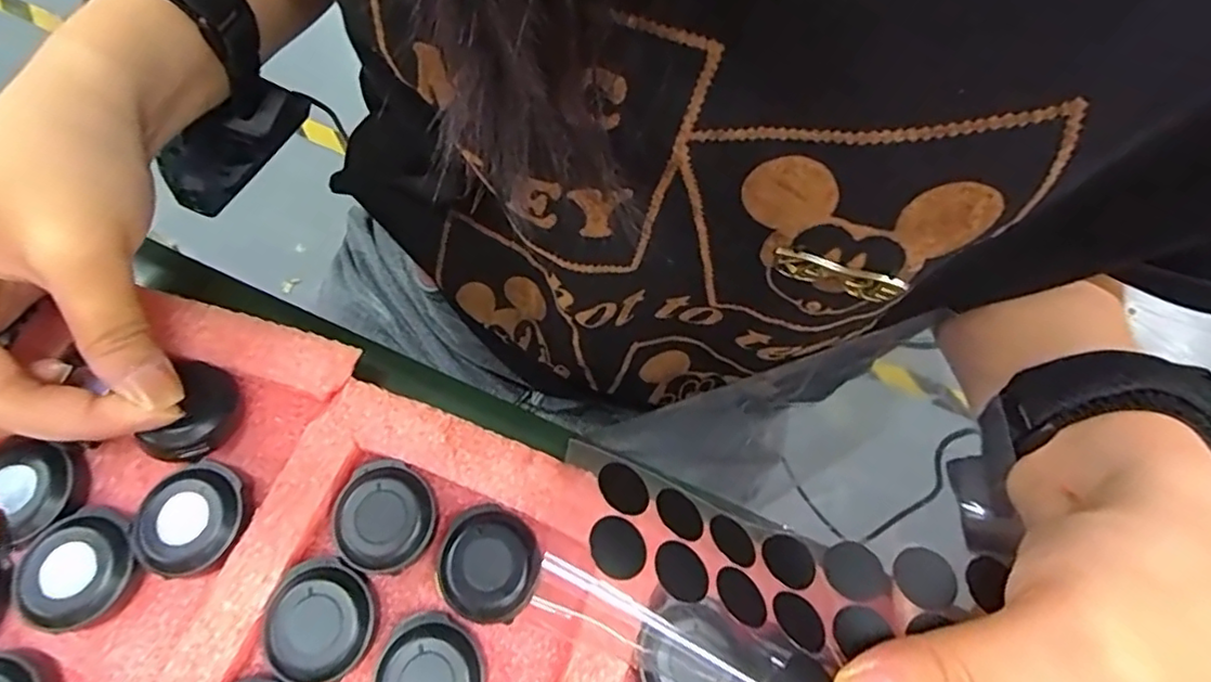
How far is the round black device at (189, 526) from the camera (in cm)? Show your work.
Endpoints: (191, 464), (190, 576)
Actual size ≈ 3.2 cm
Size in the image = √((191 − 190)² + (576 − 464)²) = 112 px
Focal length ≈ 620 px
Distance from the camera = focal length × actual size / size in the image = 620 × 3.2 / 112 = 17.7 cm
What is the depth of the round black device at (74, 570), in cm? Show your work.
Endpoints: (84, 508), (84, 628)
Actual size ≈ 3.3 cm
Size in the image = 628 − 508 = 120 px
Distance from the camera = focal length × actual size / size in the image = 620 × 3.3 / 120 = 17.1 cm
